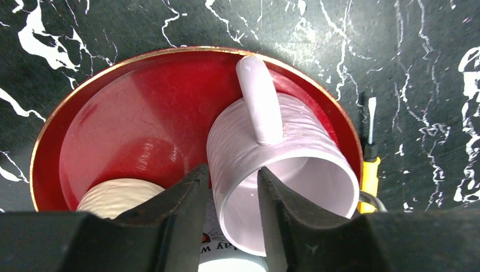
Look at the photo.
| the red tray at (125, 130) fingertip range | 4.4 inches. |
